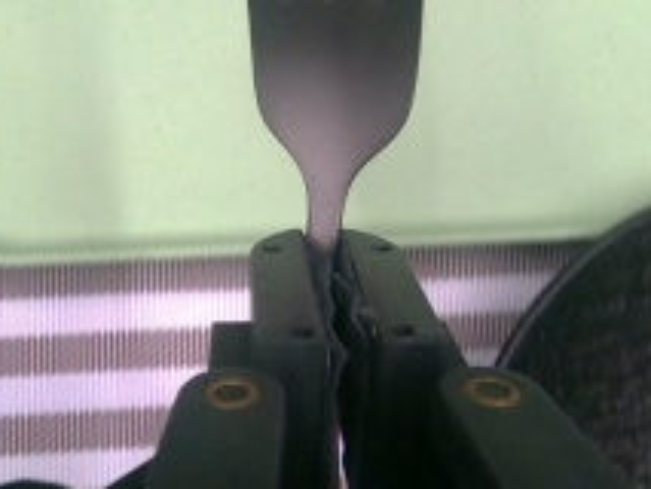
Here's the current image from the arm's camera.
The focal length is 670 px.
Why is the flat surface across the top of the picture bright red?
It isn't red; the surface across the top is pale green.

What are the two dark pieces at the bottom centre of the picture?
They are the jaws of a gripper.

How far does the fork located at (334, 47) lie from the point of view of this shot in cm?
10.4 cm

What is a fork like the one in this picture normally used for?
Picking up and eating food

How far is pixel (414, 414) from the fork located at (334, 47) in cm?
5.7 cm

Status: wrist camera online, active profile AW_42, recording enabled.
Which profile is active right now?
The active profile is AW_42.

